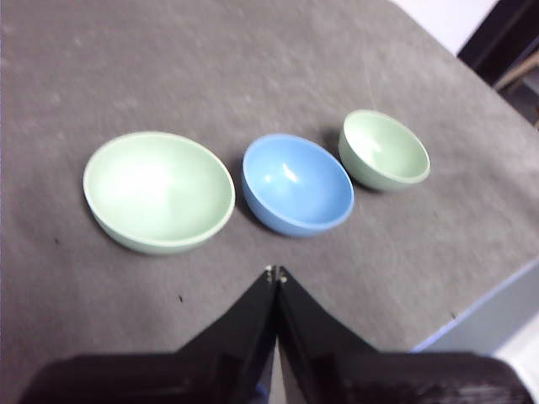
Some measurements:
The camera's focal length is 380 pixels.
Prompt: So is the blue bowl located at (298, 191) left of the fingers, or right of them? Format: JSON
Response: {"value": "right"}

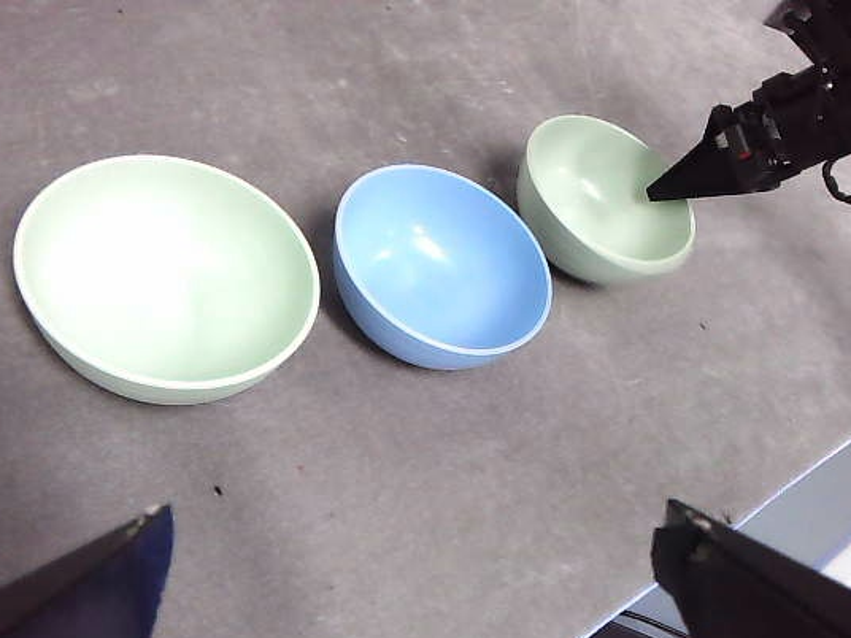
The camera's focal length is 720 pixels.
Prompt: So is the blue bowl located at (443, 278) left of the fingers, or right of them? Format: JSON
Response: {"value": "right"}

